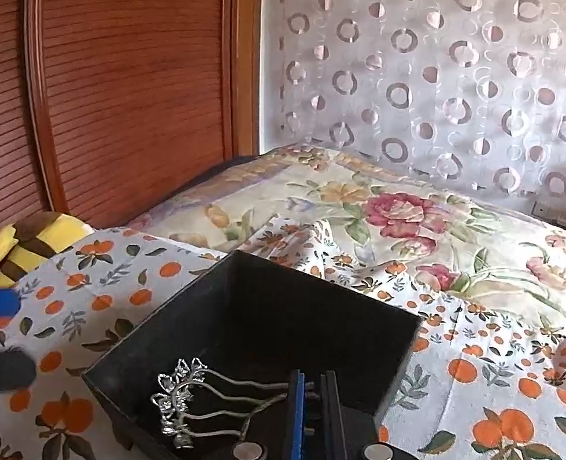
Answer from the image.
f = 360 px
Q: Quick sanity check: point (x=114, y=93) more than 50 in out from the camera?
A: No.
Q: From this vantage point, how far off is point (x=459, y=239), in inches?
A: 35.0 in.
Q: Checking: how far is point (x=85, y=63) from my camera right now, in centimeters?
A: 74.1 cm.
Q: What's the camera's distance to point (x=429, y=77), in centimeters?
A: 166.3 cm.
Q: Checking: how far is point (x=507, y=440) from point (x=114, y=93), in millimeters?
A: 1048 mm.
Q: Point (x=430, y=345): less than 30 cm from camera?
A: Yes.
